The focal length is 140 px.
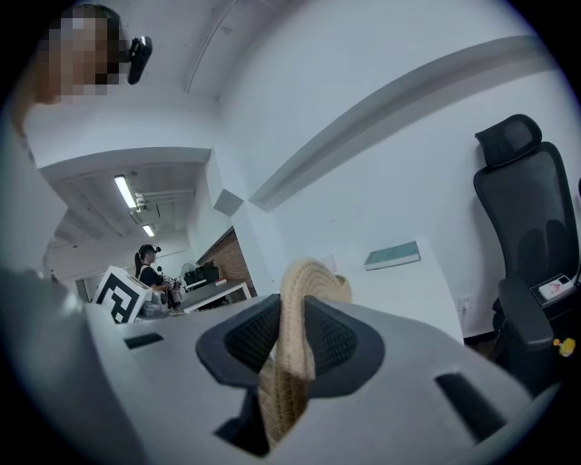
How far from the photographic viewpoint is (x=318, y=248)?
3.108 feet

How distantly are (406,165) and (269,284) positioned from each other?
1.26 m

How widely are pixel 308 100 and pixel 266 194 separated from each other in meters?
0.80

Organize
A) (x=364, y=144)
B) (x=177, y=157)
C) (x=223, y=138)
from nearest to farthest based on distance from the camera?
(x=364, y=144)
(x=177, y=157)
(x=223, y=138)

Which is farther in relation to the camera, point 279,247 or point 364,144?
point 279,247

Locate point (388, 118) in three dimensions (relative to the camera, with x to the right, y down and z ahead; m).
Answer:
(0.480, -0.538, 0.481)

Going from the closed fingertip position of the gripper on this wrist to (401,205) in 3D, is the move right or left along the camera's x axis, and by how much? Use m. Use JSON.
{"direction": "right", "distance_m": 0.543}

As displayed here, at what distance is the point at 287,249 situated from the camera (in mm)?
1173

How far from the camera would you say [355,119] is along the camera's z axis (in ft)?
1.81

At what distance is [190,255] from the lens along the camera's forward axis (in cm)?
492.8

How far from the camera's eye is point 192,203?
10.864 ft

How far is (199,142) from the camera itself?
107.3 cm

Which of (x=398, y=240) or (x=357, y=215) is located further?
(x=357, y=215)

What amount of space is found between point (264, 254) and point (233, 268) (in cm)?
152.3

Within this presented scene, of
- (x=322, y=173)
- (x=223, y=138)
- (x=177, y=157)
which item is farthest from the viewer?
(x=223, y=138)

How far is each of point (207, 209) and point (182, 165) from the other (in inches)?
49.30

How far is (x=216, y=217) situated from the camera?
201.0cm

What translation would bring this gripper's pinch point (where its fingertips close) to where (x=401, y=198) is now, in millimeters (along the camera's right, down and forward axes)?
(540, -192, 438)

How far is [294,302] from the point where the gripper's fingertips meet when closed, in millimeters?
15

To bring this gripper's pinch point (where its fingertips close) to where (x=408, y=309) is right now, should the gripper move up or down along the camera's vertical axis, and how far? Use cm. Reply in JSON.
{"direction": "down", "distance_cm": 16.1}

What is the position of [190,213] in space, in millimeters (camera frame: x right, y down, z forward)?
(-3281, -441, 3856)

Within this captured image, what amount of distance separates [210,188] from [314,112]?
4.082 ft

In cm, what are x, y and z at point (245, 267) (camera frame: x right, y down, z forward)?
(-68.5, 60.5, 196.0)

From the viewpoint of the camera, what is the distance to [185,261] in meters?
4.75

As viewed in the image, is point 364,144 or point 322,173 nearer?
point 364,144

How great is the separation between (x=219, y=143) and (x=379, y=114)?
135.5 cm

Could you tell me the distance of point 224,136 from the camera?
1277 millimetres
